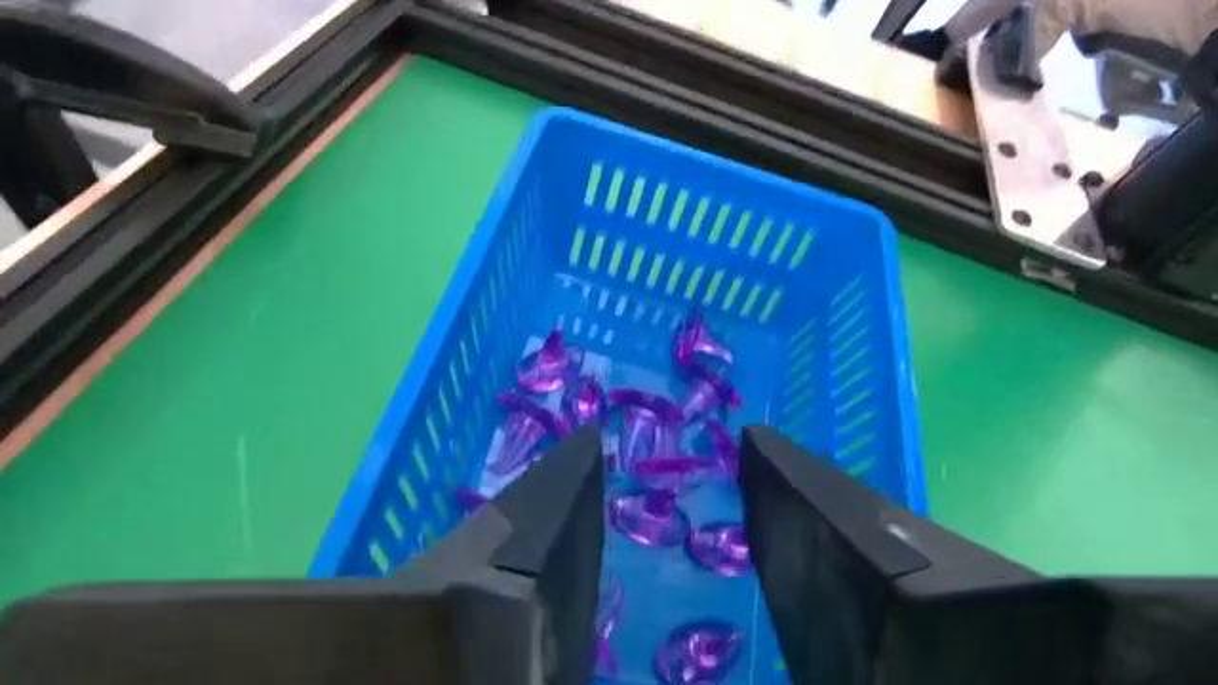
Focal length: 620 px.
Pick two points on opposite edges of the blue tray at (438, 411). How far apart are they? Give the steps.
Physical size ≈ 12.2 cm
Edge pixels: (603, 577), (759, 170)
Apparent size = √((759 − 603)² + (577 − 170)²) = 436 px
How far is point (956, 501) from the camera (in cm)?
19.8
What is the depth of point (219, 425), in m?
0.156
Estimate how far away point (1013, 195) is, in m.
0.288
